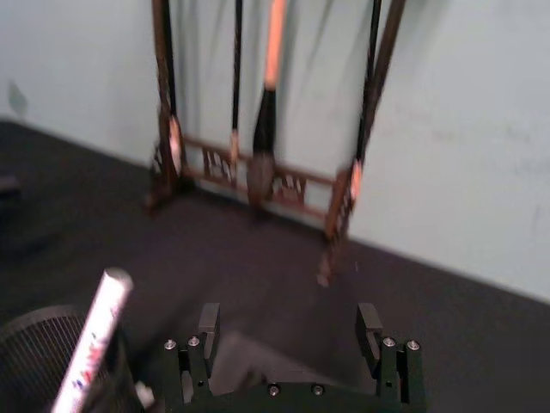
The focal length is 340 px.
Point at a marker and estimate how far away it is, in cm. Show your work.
Position in the image: (90, 353)
Edge pixels: (79, 338), (106, 348)
Size in the image = √((106 − 79)² + (348 − 338)²) = 29 px
Physical size ≈ 1.7 cm
Depth = focal length × physical size / size in the image = 340 × 1.7 / 29 = 19.9 cm
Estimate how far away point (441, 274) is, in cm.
41.0
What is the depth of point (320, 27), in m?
0.354
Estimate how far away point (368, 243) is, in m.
0.450
